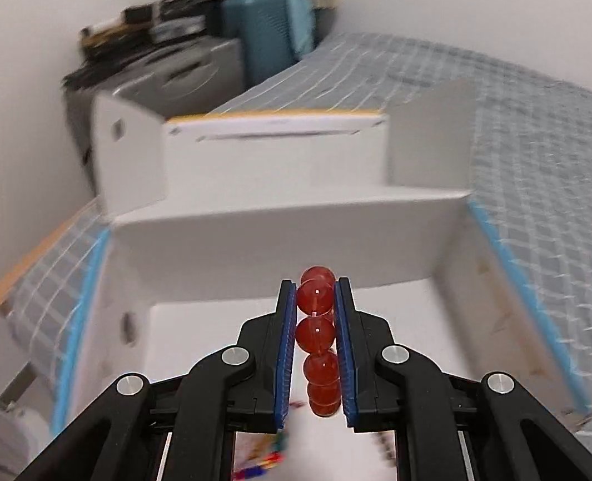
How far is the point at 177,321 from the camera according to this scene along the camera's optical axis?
13.22 inches

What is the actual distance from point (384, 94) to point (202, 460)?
89.1 centimetres

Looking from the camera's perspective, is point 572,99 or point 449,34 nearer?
point 572,99

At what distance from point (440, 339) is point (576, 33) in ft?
3.858

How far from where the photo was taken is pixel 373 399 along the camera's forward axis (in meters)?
0.067

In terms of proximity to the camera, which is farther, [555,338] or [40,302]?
[40,302]

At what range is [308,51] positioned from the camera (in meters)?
1.052

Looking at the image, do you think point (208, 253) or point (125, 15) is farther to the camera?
point (125, 15)

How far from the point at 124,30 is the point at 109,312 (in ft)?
2.413

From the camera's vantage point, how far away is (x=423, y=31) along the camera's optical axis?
0.990 meters

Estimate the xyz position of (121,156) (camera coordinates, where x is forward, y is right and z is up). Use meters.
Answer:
(0.306, -0.177, 0.081)

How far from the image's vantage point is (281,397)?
69mm

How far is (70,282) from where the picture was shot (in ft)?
1.168

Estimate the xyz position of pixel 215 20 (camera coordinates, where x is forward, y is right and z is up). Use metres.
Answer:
(0.806, -0.237, 0.616)

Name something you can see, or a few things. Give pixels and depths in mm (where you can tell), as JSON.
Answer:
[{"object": "red bead bracelet", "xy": [317, 335]}, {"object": "open white box", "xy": [494, 291], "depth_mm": 257}]

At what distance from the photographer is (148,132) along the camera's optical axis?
1.283ft

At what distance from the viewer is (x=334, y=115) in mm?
486

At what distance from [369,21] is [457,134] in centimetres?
103.6
